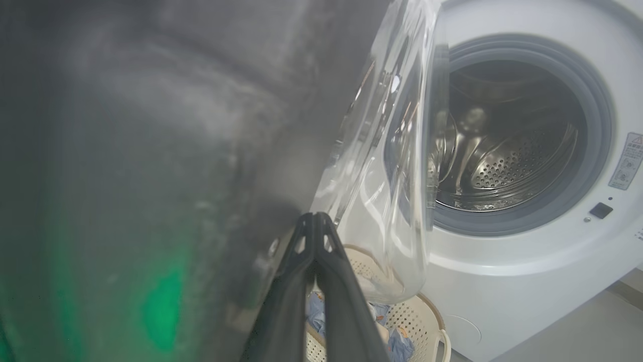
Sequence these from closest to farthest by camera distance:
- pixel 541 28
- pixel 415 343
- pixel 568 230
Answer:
pixel 541 28
pixel 568 230
pixel 415 343

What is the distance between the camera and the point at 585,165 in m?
0.330

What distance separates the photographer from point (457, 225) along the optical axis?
1.484ft

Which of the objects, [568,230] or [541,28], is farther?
[568,230]

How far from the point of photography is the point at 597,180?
330 mm

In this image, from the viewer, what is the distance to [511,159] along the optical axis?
1.328 ft

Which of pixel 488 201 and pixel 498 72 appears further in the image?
pixel 488 201

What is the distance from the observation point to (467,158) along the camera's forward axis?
1.450 ft

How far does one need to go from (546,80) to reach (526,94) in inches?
1.21

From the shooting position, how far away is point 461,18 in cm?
33.1

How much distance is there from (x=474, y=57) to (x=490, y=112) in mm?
97

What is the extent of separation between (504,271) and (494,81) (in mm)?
323

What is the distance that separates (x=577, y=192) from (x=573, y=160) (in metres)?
0.049

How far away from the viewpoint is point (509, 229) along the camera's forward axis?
410mm

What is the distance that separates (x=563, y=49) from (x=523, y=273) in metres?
0.347

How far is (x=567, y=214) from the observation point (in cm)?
36.3

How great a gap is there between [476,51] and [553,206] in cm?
26.2

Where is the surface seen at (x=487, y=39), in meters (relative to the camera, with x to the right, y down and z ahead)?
(0.226, -0.184, 0.327)

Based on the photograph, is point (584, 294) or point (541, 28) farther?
point (584, 294)

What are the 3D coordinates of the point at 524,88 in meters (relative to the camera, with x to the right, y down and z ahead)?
(0.291, -0.126, 0.345)

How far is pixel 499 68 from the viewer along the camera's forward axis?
0.344 metres

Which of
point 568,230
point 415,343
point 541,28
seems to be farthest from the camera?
point 415,343

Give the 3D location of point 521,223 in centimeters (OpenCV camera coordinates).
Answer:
(32.7, 7.8, 39.8)
